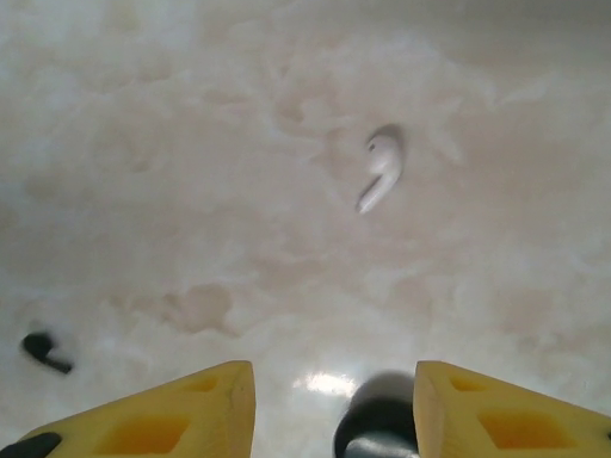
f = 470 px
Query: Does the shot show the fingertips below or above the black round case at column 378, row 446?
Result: above
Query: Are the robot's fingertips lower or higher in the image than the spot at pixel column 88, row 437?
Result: higher
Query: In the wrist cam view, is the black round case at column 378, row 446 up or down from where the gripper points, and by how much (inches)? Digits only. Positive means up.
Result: -4.2
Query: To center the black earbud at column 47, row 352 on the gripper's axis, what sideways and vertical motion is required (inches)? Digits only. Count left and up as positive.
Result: 6.5, -4.7
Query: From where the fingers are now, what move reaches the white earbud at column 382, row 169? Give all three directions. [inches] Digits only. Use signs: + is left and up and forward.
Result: -0.8, 0.0, 4.5
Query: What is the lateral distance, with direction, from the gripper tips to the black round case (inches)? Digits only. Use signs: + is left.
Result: -0.8
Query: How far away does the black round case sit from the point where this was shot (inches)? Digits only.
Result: 7.8
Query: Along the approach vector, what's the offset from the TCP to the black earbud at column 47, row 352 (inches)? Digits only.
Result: 5.4
